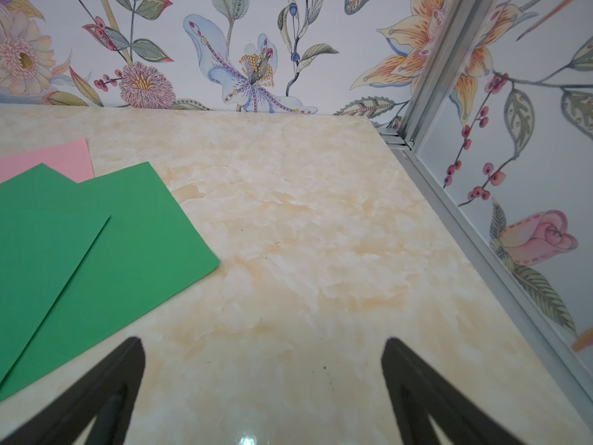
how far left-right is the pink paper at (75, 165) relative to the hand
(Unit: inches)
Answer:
9.4 left
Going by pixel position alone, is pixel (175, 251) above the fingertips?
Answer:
yes
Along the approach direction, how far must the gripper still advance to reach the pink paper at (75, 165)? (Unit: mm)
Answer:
238
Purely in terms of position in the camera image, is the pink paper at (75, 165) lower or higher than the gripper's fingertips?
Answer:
higher
